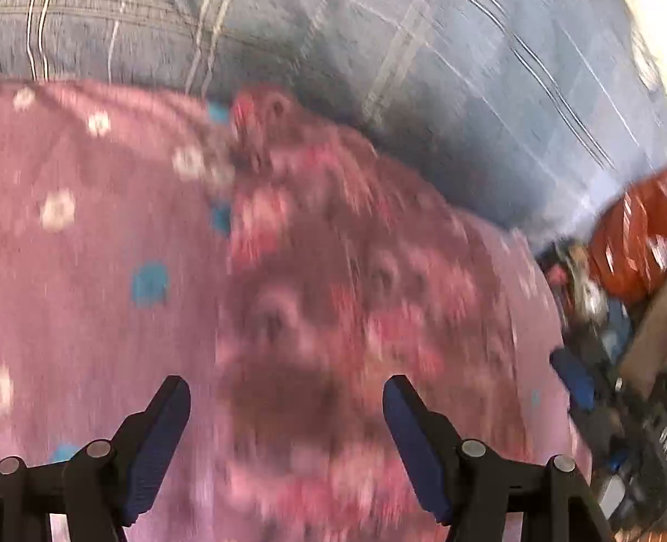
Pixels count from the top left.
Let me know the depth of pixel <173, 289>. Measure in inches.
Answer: 6.7 in
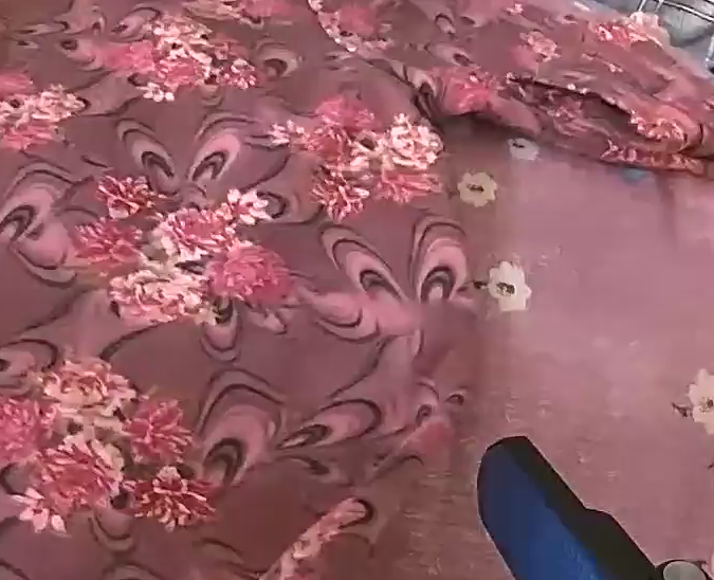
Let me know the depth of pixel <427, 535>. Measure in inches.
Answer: 7.4 in
